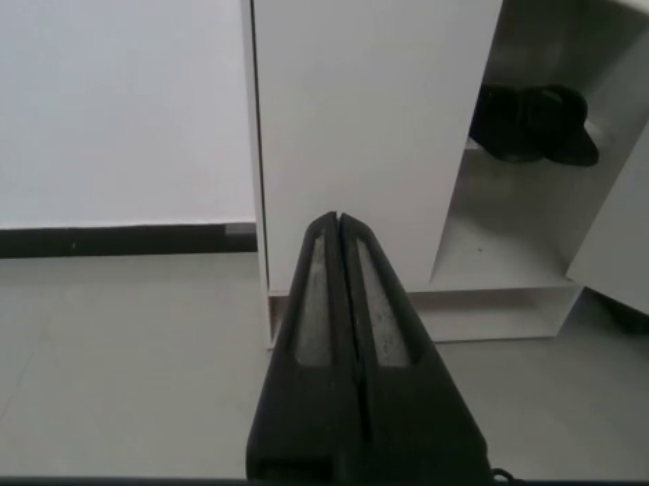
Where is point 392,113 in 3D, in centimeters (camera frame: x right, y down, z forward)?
(7.3, -14.3, 50.3)

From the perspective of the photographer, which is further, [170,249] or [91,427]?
[170,249]

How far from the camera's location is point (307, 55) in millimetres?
449

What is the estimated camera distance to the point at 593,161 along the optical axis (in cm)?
57.9

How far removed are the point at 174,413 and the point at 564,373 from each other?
0.639 meters

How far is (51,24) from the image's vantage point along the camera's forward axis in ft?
2.140

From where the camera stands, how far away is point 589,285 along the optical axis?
69.4 centimetres

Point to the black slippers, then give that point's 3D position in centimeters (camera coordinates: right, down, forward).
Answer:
[535,124], at (28.8, -16.2, 63.4)

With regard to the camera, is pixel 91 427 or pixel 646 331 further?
pixel 646 331

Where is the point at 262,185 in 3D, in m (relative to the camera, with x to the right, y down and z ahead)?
(-0.074, -0.068, 0.531)

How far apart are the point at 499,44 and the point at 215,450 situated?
76.1cm

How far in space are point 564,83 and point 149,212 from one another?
0.768m

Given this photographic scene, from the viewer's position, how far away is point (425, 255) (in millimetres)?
649

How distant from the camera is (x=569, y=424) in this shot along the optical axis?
706 mm

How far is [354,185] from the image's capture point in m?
0.555

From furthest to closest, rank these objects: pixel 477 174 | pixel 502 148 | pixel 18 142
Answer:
pixel 477 174 → pixel 18 142 → pixel 502 148

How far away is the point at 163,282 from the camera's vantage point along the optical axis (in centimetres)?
86.3

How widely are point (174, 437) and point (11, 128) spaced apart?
0.582m
